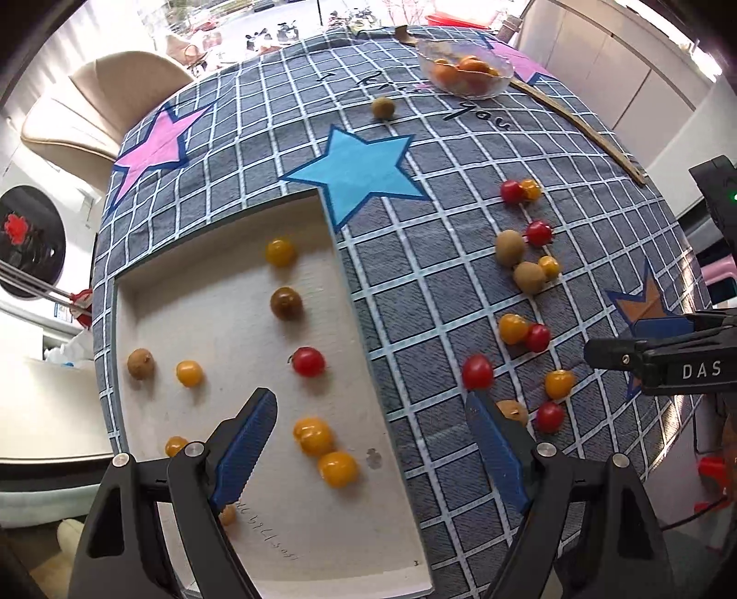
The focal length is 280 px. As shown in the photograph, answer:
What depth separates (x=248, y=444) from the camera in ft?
0.256

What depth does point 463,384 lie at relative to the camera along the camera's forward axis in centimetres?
18.0

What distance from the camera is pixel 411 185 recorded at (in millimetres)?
220

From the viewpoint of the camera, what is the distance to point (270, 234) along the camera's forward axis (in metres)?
0.208

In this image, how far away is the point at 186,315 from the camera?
19.7 cm

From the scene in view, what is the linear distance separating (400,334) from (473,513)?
140 millimetres

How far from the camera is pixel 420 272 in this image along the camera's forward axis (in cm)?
20.0

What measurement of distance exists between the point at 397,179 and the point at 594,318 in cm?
20.6

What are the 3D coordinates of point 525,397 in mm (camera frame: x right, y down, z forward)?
(109, 59, 174)

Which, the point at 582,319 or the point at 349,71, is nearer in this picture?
the point at 582,319

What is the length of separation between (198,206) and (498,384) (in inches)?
11.99

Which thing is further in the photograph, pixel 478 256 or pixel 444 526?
pixel 478 256

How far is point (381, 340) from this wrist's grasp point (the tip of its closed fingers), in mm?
61

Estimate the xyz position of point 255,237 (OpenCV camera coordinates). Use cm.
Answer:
(-9.1, -6.1, 20.7)

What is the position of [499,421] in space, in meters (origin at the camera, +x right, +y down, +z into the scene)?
(0.042, 0.035, 0.081)

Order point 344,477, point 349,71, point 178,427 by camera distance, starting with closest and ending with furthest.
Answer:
1. point 344,477
2. point 178,427
3. point 349,71

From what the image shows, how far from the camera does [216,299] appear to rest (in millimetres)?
199

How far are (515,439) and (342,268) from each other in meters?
0.137

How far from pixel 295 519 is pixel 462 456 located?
12.3cm

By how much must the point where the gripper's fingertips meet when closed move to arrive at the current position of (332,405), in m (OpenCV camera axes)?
(-0.025, 0.024, 0.046)

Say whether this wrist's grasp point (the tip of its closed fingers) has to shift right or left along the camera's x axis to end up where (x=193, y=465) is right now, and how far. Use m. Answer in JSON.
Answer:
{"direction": "left", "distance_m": 0.049}

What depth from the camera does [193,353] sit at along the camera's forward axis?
0.188 meters

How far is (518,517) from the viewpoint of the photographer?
0.491ft

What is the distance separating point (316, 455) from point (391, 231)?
0.169 m

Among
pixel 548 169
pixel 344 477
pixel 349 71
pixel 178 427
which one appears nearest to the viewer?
pixel 344 477

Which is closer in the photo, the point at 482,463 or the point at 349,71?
the point at 482,463

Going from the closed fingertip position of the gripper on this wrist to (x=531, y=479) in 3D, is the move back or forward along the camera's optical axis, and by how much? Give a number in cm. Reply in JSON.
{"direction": "back", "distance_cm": 7.3}
